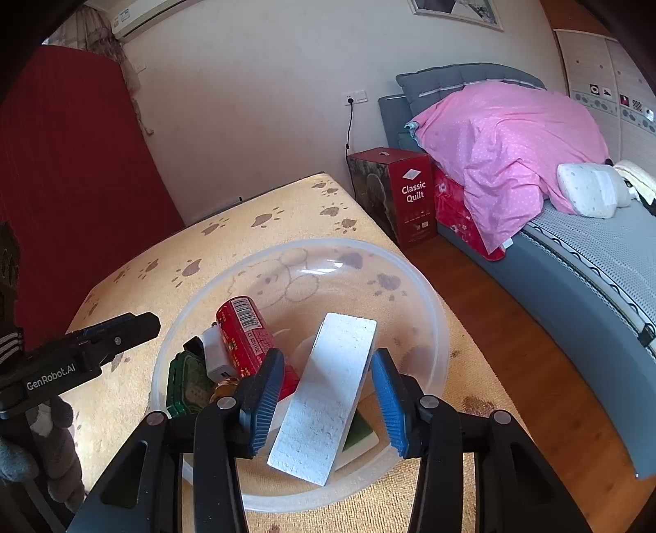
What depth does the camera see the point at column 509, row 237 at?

825 mm

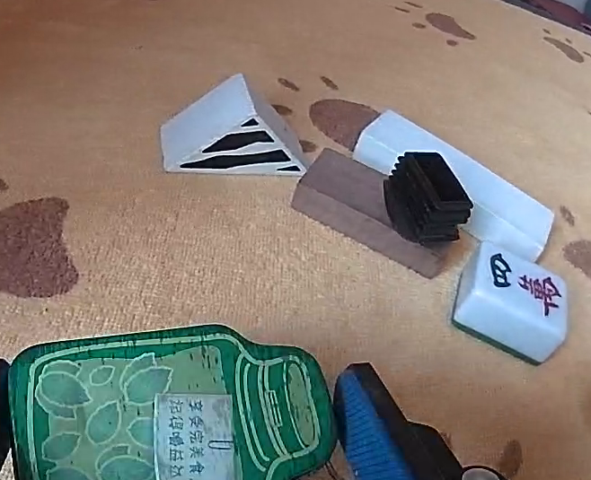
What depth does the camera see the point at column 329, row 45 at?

313 mm

